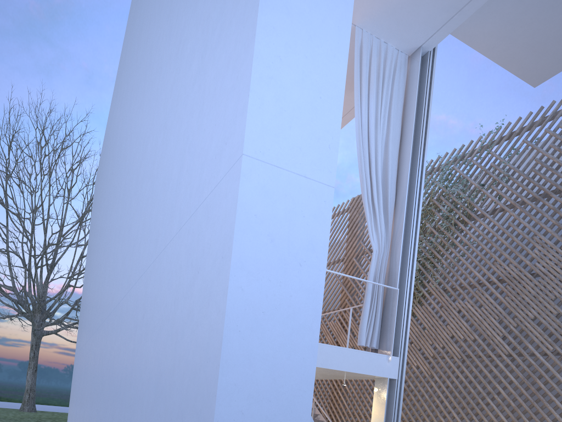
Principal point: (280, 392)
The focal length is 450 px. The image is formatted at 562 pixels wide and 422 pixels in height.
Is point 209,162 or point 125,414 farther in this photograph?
point 125,414

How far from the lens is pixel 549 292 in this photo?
13.7ft

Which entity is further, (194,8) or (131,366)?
(131,366)

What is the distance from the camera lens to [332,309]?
6.95m

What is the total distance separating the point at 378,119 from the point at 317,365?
1.92 meters

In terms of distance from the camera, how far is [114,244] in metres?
2.89

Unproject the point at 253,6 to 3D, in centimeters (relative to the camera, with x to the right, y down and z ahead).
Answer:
(-5, -70, 82)

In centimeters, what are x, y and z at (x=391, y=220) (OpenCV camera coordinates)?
(84, -131, 345)

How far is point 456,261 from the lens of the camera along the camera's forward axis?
202 inches

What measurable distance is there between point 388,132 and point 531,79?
1593mm

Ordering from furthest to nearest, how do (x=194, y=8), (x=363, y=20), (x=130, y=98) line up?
1. (x=363, y=20)
2. (x=130, y=98)
3. (x=194, y=8)

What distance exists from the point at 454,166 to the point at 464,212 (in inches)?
25.6

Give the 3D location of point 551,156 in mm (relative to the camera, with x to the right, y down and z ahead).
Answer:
(2568, -2244, 4290)

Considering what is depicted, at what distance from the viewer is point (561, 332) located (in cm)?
406

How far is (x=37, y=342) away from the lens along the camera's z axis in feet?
41.3

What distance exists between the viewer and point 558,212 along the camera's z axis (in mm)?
4182

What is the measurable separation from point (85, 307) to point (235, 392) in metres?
5.63

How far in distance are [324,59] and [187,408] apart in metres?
0.72

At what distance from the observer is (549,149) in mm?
4385

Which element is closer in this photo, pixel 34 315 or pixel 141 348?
pixel 141 348

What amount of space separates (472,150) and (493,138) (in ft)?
0.95

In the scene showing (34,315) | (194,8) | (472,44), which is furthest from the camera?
(34,315)

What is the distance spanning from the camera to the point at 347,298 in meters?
6.74
